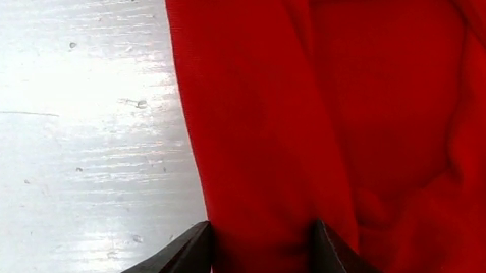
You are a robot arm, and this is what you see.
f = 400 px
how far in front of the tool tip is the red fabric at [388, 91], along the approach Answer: Around 0.045 meters
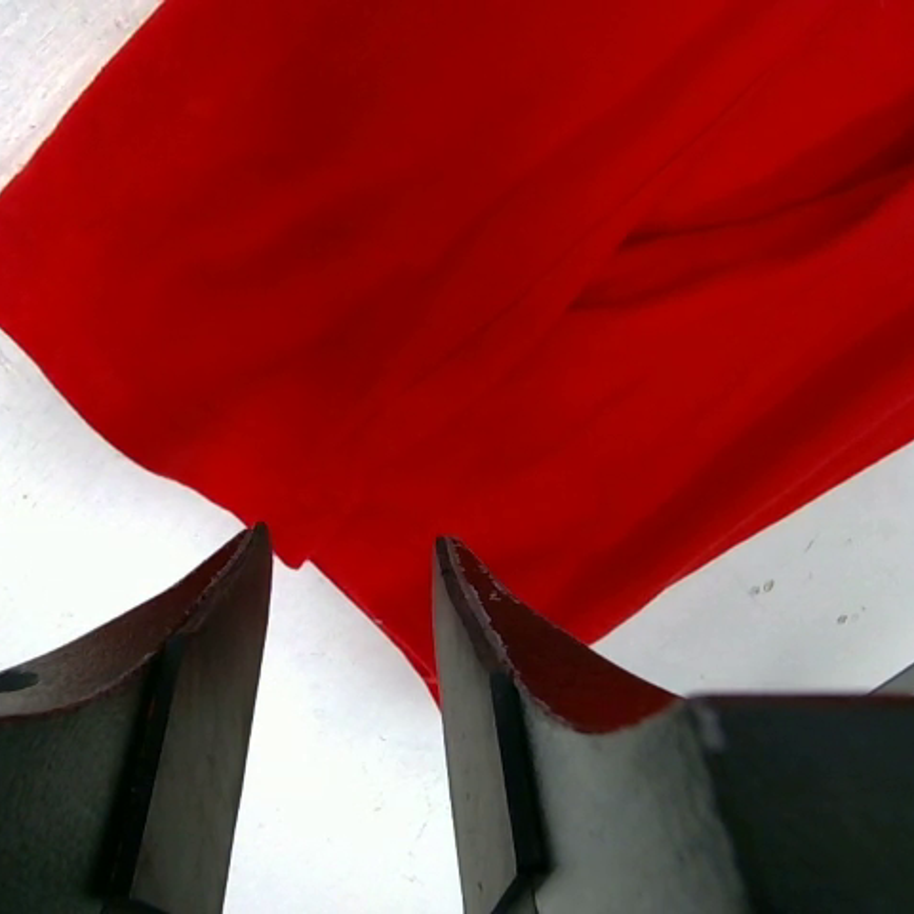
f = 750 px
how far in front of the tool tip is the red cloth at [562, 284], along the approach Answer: Around 0.079 meters
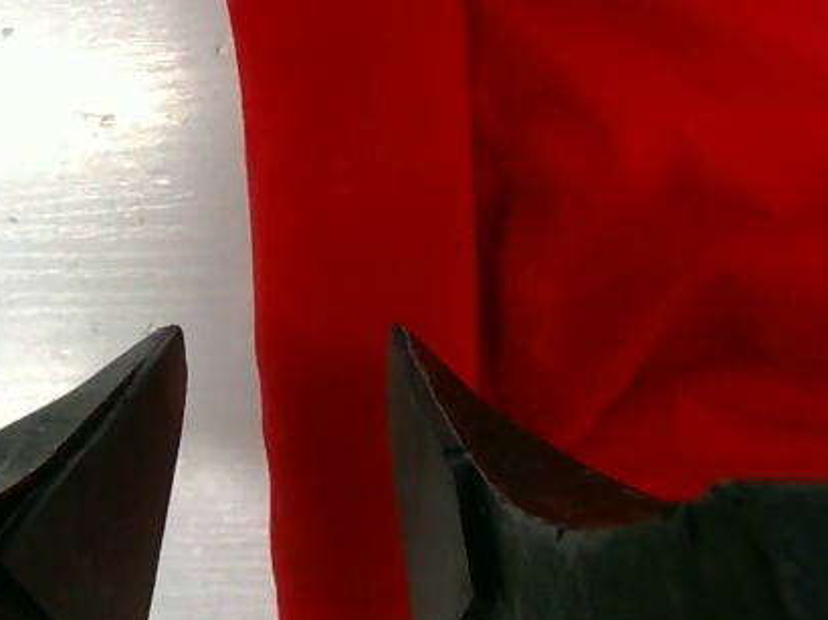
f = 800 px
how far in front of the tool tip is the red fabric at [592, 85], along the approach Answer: Around 0.074 meters
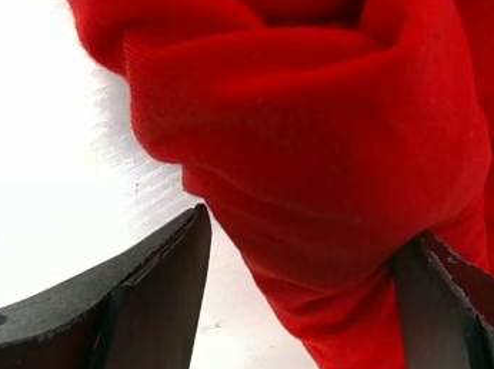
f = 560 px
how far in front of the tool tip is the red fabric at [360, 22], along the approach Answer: Around 0.016 meters
